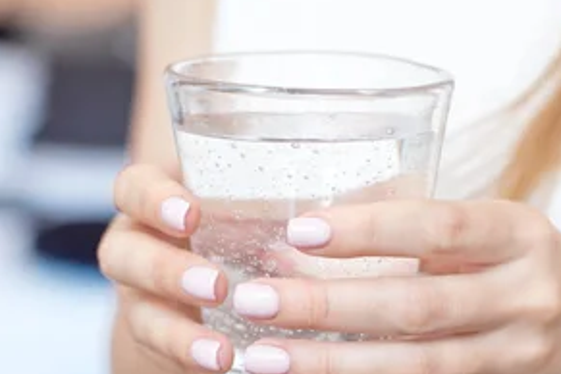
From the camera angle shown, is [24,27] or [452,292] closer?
[452,292]

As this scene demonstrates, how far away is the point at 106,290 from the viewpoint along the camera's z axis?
8.27ft

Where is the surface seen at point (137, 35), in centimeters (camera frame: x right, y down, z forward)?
(-42, -44, 389)

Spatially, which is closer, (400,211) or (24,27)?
(400,211)

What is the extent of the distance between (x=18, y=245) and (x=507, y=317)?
2.40 m

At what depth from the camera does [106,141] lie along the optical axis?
3525mm

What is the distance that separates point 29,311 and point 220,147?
76.0 inches

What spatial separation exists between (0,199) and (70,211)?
0.75ft

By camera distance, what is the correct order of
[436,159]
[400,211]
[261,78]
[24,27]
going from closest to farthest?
[400,211], [436,159], [261,78], [24,27]

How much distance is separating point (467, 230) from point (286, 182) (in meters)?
0.09

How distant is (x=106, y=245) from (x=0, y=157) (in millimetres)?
3086

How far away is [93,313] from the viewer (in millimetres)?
2447

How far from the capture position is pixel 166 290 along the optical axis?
0.60m

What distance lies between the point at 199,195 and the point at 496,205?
152 millimetres

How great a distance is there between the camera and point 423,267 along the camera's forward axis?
0.61 meters

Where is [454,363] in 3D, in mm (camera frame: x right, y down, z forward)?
(76, 77, 566)

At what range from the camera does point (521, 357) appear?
0.58 m

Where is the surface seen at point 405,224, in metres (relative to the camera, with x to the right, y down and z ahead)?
(0.05, 0.02, 0.53)

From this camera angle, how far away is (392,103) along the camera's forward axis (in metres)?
0.60

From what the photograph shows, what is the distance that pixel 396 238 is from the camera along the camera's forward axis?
529 mm

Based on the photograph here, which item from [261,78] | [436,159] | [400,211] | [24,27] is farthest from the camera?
[24,27]

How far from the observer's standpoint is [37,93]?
3736 mm

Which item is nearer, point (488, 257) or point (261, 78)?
point (488, 257)
